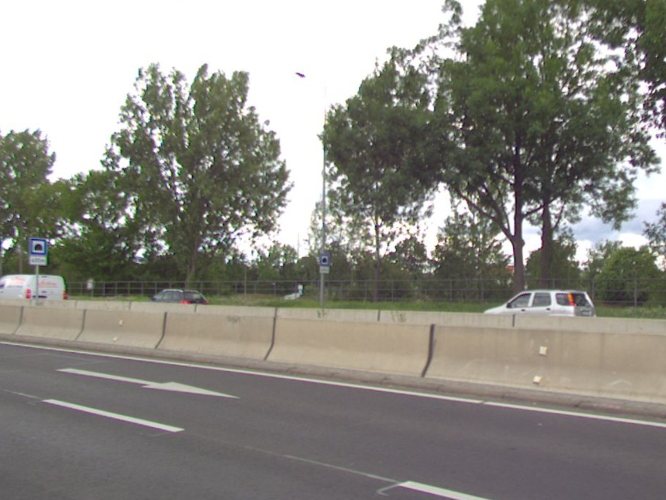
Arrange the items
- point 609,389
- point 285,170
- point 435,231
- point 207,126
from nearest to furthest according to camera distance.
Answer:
point 609,389 → point 435,231 → point 207,126 → point 285,170

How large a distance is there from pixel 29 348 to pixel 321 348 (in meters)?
7.87

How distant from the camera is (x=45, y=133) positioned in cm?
8079

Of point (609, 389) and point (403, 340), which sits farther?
point (403, 340)

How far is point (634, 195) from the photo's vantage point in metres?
35.1

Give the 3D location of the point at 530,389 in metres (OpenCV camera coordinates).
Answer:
(2.33, 1.61, 8.66)

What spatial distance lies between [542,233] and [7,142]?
2355 inches

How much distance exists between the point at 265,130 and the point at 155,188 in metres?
9.68

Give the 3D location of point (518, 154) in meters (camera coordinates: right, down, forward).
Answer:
(7.11, -3.57, 28.18)

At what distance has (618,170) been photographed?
124 ft

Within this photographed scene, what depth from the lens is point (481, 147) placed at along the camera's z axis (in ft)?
85.4

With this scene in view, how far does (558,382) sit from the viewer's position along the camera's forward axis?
864 cm

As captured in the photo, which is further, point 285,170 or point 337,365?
point 285,170

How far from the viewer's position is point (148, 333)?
15.8 metres

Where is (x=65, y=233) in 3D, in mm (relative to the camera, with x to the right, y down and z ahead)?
(-24798, -1441, 74111)

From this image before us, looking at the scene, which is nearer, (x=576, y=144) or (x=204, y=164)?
(x=576, y=144)

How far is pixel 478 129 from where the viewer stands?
1055 inches

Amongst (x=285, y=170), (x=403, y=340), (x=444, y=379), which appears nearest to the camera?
(x=444, y=379)

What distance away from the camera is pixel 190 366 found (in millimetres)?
12542

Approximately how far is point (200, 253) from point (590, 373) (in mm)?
52545

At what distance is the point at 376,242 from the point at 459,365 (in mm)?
36831

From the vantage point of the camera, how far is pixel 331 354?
11.7 m

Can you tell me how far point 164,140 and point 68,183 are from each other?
15658 millimetres
